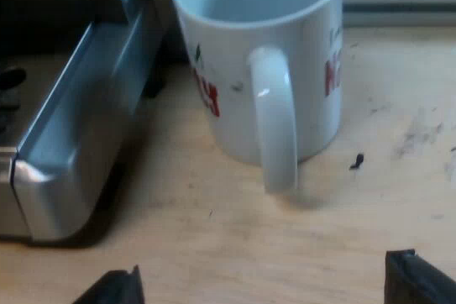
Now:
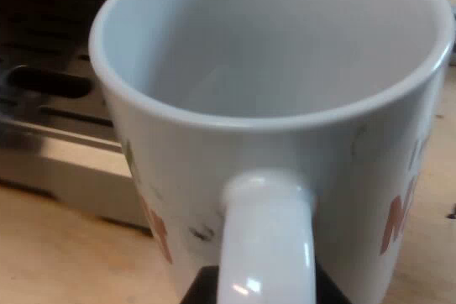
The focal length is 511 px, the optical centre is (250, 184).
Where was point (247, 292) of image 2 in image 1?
moved
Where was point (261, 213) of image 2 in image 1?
moved
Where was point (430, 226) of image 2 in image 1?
[334, 179]
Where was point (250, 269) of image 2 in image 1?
moved
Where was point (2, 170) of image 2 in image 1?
out of view
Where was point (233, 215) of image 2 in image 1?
moved
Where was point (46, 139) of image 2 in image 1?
out of view
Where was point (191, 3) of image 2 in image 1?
out of view
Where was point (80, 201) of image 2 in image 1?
out of view
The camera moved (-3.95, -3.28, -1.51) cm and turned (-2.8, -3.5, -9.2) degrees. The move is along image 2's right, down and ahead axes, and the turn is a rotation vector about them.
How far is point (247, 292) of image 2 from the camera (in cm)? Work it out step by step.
Same point in image 1: it moved, so can't triangulate
Depth ≈ 8.4 cm
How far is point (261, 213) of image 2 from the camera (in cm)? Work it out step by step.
Same point in image 1: it moved, so can't triangulate
Depth ≈ 9.6 cm
